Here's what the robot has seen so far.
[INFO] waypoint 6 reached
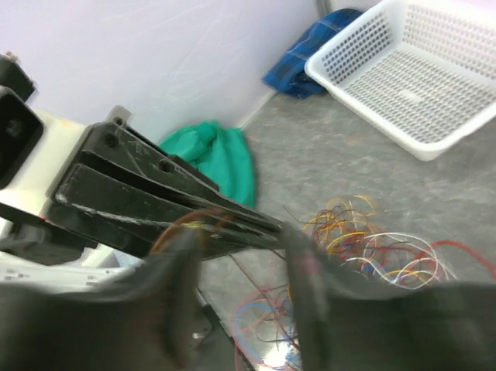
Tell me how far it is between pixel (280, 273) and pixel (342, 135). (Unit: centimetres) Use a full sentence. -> Between pixel (280, 273) and pixel (342, 135), the distance is 32.0 cm.
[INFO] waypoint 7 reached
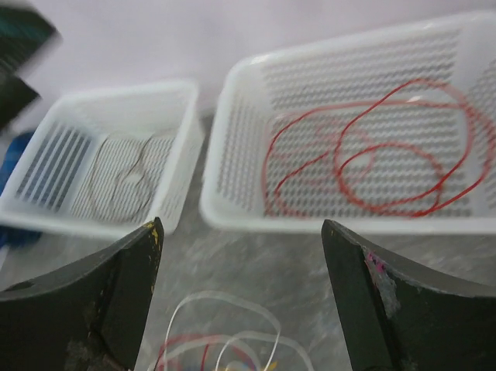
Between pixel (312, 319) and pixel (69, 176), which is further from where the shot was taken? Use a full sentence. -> From the camera's viewpoint, the farther of pixel (69, 176) and pixel (312, 319) is pixel (69, 176).
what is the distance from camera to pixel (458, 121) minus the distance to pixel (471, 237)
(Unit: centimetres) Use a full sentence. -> Along the viewing axis, pixel (458, 121) lies beyond pixel (471, 237) by 5.6 cm.
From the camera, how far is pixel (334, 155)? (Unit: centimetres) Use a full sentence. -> Looking through the camera, pixel (334, 155) is about 43.8 cm away.
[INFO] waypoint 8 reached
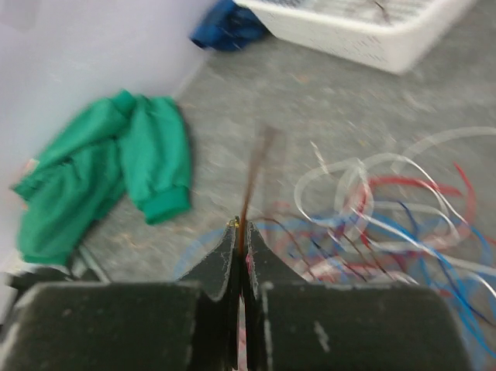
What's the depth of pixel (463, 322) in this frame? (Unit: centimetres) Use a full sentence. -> The range from the camera to pixel (463, 322) is 25.8 cm.
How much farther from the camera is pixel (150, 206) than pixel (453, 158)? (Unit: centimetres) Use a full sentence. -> Along the optical axis, pixel (150, 206) is offset behind pixel (453, 158) by 12.7 cm.
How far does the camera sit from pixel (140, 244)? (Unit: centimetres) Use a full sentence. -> Seen from the camera, pixel (140, 244) lies at a depth of 47.5 cm.
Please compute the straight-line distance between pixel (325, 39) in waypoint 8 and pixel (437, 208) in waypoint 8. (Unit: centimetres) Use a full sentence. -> As the crow flies, pixel (325, 39) in waypoint 8 to pixel (437, 208) in waypoint 8 is 28.4 cm.
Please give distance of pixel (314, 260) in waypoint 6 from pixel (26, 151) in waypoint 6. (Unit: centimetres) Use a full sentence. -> The actual distance between pixel (314, 260) in waypoint 6 and pixel (26, 151) in waypoint 6 is close to 16.1 cm.
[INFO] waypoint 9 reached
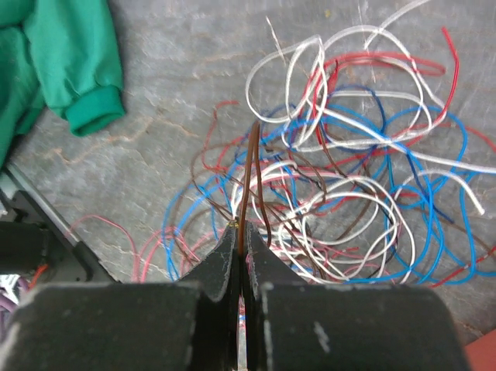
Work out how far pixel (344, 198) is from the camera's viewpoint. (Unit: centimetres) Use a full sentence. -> Looking through the camera, pixel (344, 198) is about 25.5 cm away.
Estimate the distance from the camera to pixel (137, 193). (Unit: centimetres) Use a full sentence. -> Measured from the camera, pixel (137, 193) is 35.0 cm away.
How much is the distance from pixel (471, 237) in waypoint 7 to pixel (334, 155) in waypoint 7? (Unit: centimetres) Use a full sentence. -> distance from pixel (471, 237) in waypoint 7 to pixel (334, 155) in waypoint 7 is roughly 19.1 cm
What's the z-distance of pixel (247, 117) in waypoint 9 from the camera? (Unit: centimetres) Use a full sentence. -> Seen from the camera, pixel (247, 117) in waypoint 9 lies at a depth of 31.1 cm.
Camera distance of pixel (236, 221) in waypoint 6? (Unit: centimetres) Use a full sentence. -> The distance between the lens and pixel (236, 221) in waypoint 6 is 17.0 cm.
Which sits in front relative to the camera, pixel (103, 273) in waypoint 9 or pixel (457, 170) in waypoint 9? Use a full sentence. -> Between pixel (103, 273) in waypoint 9 and pixel (457, 170) in waypoint 9, the one more in the foreground is pixel (457, 170) in waypoint 9.
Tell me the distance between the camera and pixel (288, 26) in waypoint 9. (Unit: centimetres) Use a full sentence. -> From the look of it, pixel (288, 26) in waypoint 9 is 31.4 cm from the camera.
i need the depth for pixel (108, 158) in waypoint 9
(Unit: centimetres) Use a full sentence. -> Pixel (108, 158) in waypoint 9 has a depth from the camera of 38.1 cm.
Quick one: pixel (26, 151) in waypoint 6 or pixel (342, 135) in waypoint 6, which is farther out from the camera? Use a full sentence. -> Looking at pixel (342, 135) in waypoint 6 and pixel (26, 151) in waypoint 6, the one further back is pixel (342, 135) in waypoint 6.
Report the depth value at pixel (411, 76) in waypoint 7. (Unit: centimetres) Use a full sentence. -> From where the picture was taken, pixel (411, 76) in waypoint 7 is about 41.1 cm away.
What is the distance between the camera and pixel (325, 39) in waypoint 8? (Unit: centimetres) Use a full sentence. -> From where the picture was taken, pixel (325, 39) in waypoint 8 is about 44.0 cm away.
